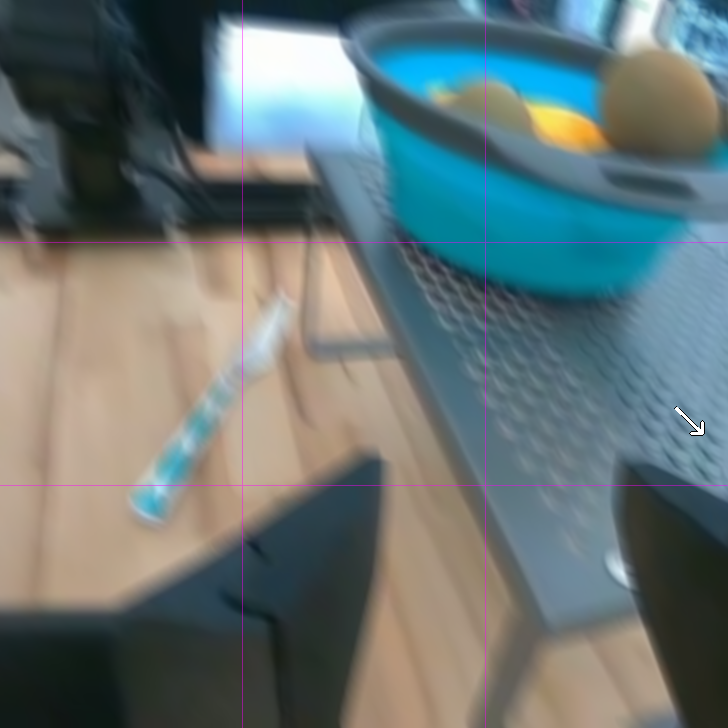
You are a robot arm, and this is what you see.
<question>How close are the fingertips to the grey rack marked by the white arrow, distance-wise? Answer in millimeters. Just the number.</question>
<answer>161</answer>
